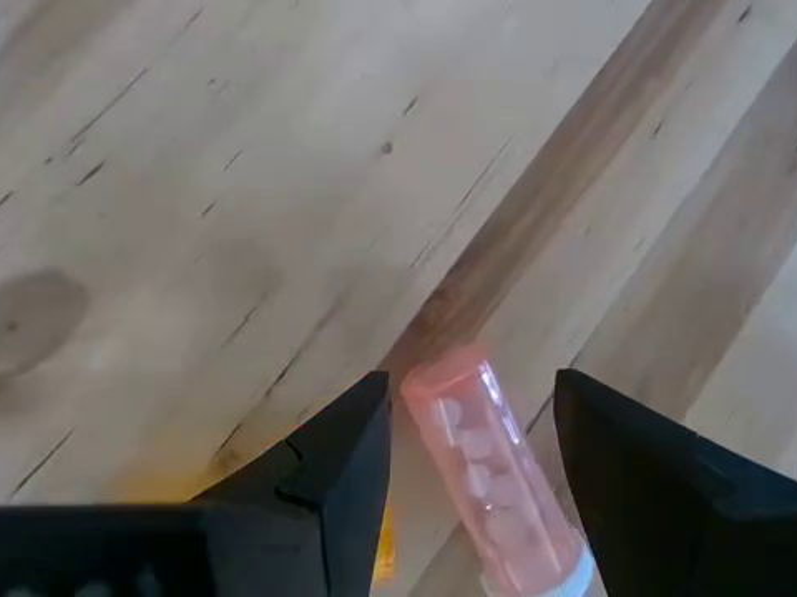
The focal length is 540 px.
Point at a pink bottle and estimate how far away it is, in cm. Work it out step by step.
Location: (484, 465)
Endpoints: (453, 500), (537, 464)
Span in pixels = √((537 - 453)² + (500 - 464)²) = 91 px
Actual span ≈ 2.3 cm
Distance from the camera = focal length × actual span / span in pixels = 540 × 2.3 / 91 = 13.6 cm
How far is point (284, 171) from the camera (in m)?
0.12
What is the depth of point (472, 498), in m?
0.13
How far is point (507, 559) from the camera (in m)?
0.13
